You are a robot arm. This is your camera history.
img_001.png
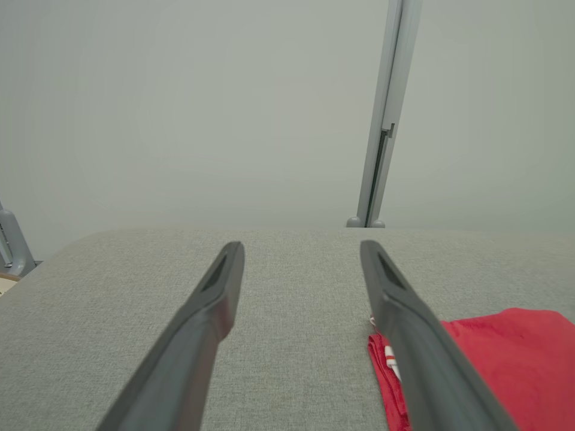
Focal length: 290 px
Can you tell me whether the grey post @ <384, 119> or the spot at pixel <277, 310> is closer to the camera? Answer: spot at pixel <277, 310>
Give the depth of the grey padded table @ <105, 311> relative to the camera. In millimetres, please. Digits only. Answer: 311
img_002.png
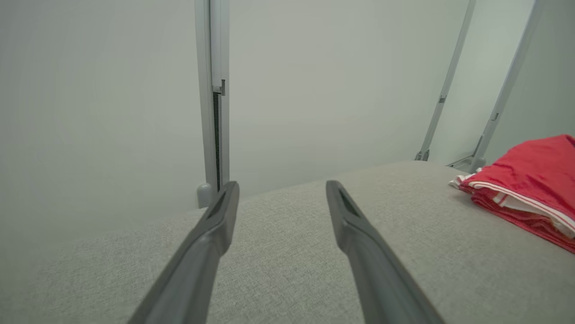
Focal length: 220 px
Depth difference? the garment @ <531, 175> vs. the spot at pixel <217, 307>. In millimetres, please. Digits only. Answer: 182
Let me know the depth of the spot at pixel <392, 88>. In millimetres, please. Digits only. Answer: 824
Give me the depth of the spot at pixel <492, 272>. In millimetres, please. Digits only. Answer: 219
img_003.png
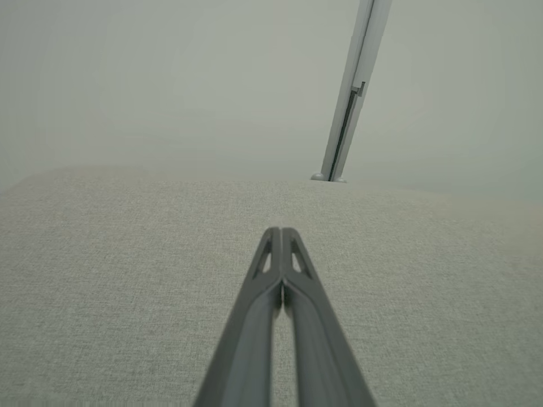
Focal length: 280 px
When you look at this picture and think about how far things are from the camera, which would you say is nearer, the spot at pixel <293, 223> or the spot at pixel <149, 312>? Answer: spot at pixel <149, 312>
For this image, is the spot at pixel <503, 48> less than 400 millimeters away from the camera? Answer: nope
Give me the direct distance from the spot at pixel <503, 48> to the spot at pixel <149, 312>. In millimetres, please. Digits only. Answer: 925
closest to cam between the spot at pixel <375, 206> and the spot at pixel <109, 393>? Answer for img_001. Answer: spot at pixel <109, 393>
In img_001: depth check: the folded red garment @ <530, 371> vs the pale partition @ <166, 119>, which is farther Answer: pale partition
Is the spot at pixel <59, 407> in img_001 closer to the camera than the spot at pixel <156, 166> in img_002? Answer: yep
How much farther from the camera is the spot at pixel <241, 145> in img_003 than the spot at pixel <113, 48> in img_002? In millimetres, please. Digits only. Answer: 399
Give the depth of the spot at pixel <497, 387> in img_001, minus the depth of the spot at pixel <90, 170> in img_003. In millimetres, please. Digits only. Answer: -254
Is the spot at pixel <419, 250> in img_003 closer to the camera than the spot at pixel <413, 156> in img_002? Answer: yep
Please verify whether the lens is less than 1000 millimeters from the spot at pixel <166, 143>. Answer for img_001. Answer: yep
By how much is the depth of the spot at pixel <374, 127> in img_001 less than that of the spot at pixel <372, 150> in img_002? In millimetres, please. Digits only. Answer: 177
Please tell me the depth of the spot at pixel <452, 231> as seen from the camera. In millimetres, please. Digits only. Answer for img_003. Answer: 377
